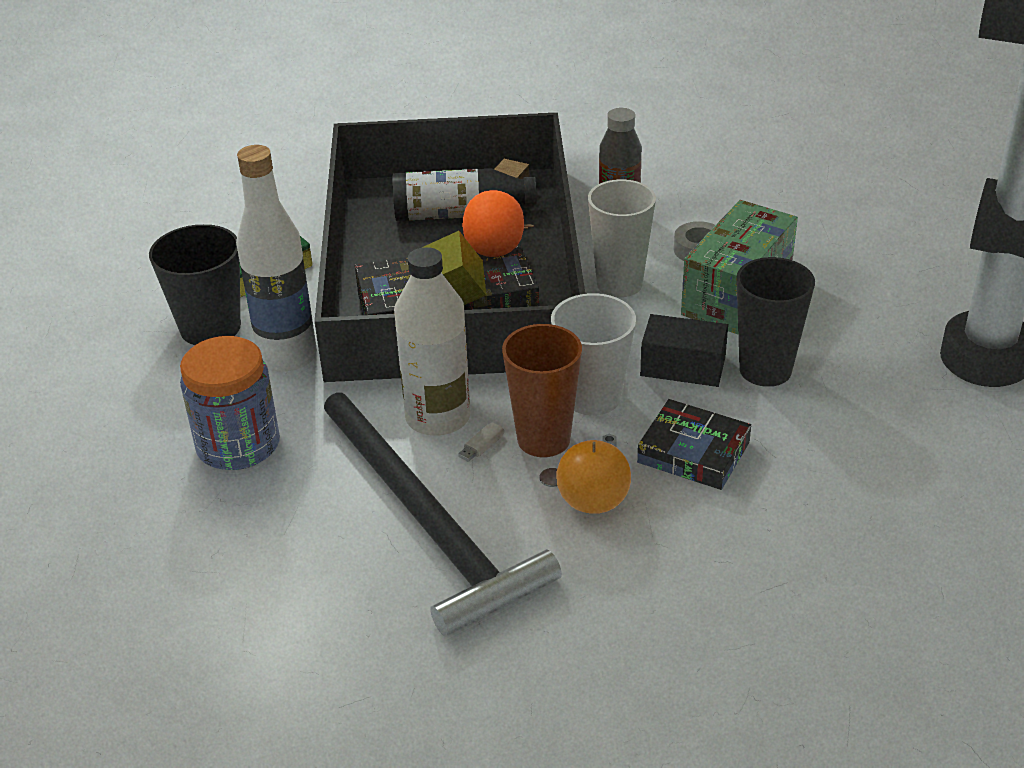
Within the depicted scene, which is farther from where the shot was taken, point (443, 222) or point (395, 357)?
point (443, 222)

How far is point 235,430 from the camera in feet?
4.098

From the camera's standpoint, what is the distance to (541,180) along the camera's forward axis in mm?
1651

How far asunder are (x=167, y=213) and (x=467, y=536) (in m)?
0.657

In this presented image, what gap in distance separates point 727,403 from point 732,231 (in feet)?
0.657

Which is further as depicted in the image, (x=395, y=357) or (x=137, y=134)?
(x=137, y=134)

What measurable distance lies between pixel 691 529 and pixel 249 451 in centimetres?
40.2

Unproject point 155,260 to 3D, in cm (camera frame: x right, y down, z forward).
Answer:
(-35.4, -12.3, 139.5)

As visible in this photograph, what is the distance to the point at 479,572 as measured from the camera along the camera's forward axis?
114.8 centimetres

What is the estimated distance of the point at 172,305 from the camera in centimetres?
140.0

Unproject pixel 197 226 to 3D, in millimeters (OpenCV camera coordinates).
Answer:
(-319, -160, 1422)

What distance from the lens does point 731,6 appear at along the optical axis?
2003 mm

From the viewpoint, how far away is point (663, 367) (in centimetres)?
135.8

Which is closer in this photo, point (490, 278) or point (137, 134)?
point (490, 278)

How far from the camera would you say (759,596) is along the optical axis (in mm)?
1151

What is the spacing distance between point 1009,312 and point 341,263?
2.264 feet

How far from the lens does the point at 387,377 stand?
1.380 meters
